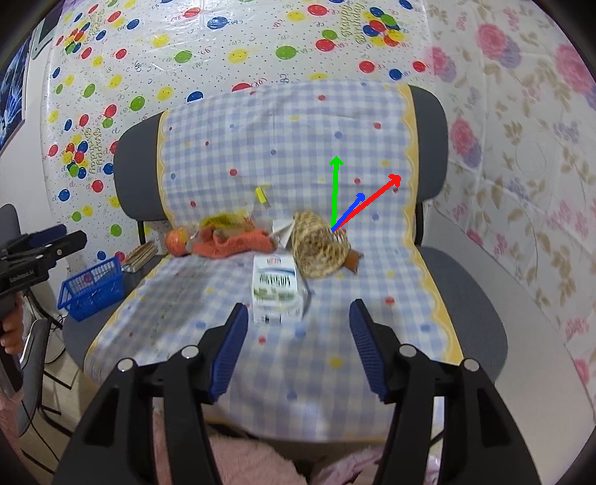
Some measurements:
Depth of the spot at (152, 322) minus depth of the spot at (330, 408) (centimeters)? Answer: ~10.7 centimeters
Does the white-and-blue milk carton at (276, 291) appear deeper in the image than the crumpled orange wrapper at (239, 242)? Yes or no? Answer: no
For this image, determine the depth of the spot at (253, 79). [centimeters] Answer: ~45.5 centimeters
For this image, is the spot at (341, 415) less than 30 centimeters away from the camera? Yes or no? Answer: yes
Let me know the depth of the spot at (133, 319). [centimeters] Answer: ~31.8 centimeters
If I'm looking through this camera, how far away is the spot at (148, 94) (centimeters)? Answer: ~41.6 centimeters
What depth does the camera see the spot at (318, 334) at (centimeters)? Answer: ~28.2 centimeters
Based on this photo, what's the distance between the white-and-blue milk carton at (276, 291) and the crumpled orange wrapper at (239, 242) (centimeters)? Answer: ~18.7 centimeters
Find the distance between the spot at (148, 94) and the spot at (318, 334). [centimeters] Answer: ~70.0 centimeters
